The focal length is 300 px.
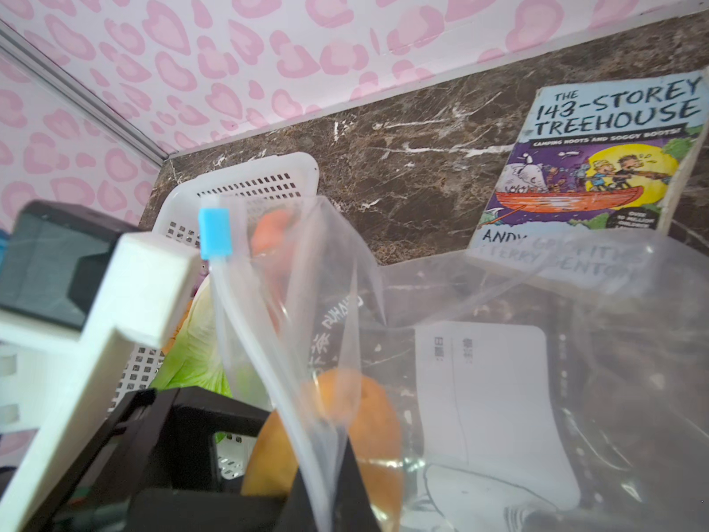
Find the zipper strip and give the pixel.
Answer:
(265, 350)

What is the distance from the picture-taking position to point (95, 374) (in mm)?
75

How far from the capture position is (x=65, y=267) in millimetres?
71

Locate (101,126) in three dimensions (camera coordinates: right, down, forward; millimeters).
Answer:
(-559, -288, 605)

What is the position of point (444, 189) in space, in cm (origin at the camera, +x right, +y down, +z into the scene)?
(10.4, -8.4, 36.7)

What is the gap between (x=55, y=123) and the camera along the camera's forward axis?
538mm

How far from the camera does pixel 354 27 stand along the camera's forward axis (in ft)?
1.362

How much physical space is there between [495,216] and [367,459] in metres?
0.270

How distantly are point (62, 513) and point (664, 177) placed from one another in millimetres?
396

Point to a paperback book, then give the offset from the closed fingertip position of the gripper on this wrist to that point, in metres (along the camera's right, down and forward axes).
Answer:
(594, 162), offset (0.222, -0.138, 0.196)

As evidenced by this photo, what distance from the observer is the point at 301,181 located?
13.63 inches

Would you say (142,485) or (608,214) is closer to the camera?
(142,485)

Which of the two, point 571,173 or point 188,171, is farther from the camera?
point 188,171

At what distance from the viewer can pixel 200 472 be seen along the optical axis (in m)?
0.129

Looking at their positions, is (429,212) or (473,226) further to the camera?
(429,212)

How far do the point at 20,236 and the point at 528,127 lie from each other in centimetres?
39.7

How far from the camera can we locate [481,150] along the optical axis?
1.206 ft

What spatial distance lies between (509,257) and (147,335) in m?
0.293

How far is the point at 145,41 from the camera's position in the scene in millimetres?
463
